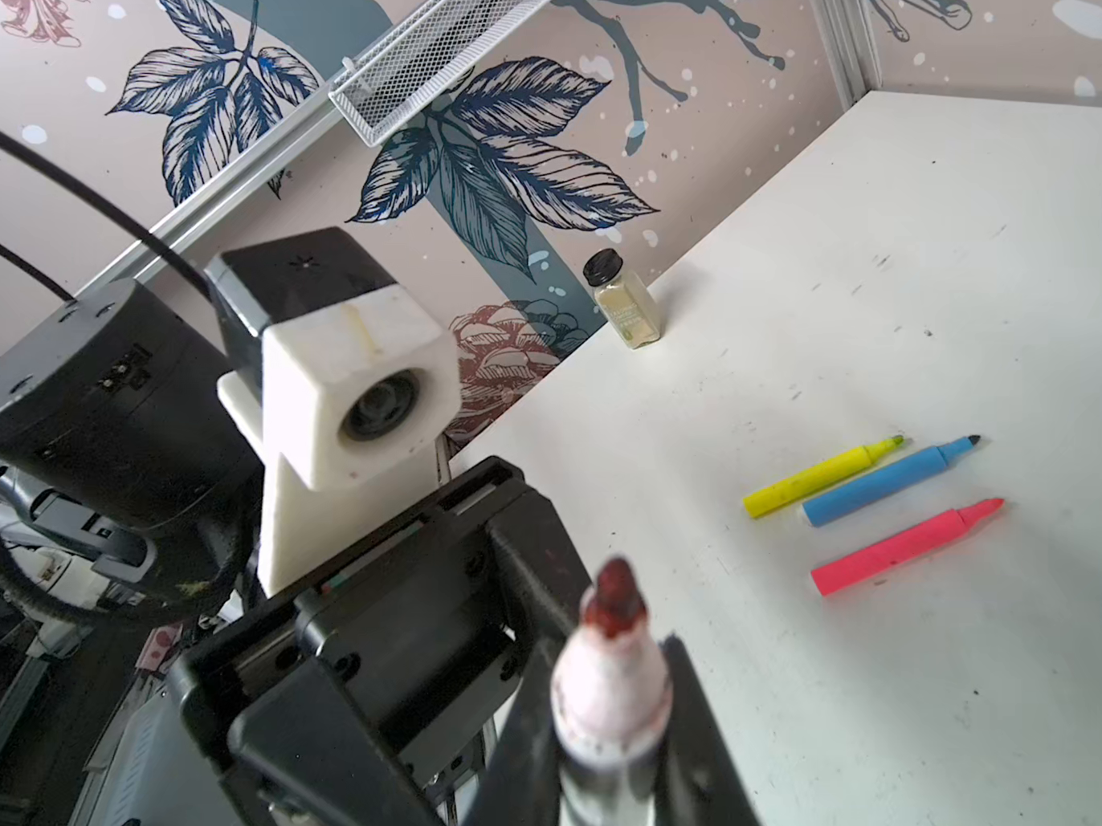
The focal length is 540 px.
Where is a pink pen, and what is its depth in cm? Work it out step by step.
Position in the image: (957, 522)
Edges: (816, 585), (1003, 503)
Size in pixels = √((1003 - 816)² + (585 - 503)²) = 204 px
Real size ≈ 11.9 cm
Depth = focal length · real size / size in pixels = 540 · 11.9 / 204 = 31.5 cm
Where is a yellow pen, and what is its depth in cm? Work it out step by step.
Position in the image: (860, 458)
Edges: (747, 509), (903, 439)
Size in pixels = √((903 - 747)² + (509 - 439)²) = 171 px
Real size ≈ 11.8 cm
Depth = focal length · real size / size in pixels = 540 · 11.8 / 171 = 37.3 cm
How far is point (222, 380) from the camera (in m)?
0.125
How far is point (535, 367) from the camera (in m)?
0.758
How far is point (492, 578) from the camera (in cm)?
16.6
